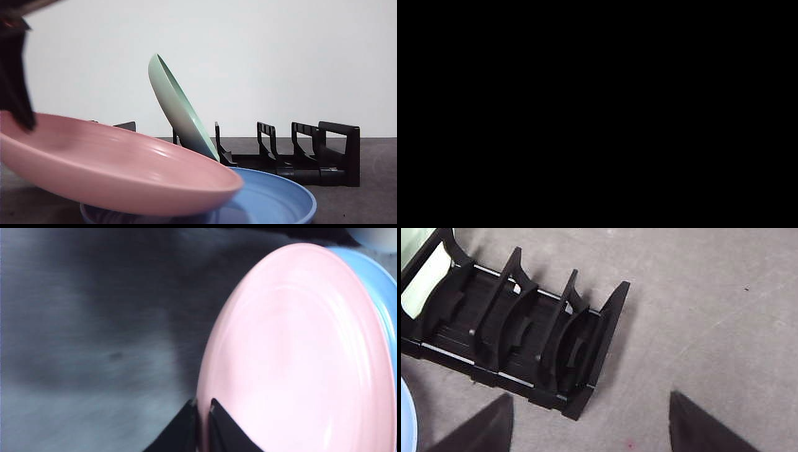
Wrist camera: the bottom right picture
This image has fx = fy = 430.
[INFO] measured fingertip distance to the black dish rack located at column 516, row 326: 318 millimeters
